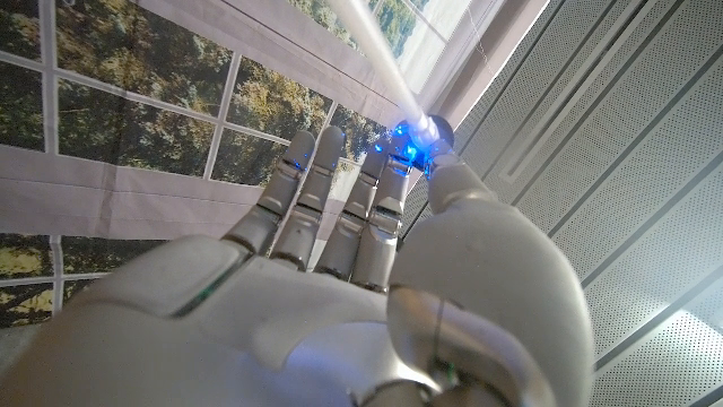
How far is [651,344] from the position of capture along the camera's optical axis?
0.875 meters

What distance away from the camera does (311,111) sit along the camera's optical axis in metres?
0.527

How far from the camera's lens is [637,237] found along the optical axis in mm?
909

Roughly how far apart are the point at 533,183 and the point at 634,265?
0.429 metres

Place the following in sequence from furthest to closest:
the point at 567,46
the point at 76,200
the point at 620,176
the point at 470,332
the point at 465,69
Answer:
the point at 567,46, the point at 620,176, the point at 465,69, the point at 76,200, the point at 470,332

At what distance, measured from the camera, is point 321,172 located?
134mm

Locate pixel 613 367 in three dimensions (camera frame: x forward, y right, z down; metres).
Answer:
(0.936, 0.919, 0.532)

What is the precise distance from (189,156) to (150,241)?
205 millimetres

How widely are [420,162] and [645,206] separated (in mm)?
1231

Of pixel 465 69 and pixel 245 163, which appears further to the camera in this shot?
pixel 465 69

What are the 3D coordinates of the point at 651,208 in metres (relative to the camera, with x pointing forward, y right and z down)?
(0.890, 1.005, -0.013)

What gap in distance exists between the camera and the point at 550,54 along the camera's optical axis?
44.18 inches

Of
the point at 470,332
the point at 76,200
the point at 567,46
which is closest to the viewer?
the point at 470,332

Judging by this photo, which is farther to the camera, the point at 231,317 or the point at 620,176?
the point at 620,176

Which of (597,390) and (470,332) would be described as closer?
(470,332)

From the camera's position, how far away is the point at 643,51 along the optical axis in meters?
0.926

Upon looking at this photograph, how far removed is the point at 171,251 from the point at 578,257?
1.324 metres

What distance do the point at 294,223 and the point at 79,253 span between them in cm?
62.9

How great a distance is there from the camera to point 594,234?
989mm

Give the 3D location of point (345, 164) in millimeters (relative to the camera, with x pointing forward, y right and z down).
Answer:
(657, -55, -116)

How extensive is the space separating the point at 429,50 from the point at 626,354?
1191 millimetres

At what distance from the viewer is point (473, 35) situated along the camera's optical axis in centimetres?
59.7

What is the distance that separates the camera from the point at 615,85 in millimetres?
973
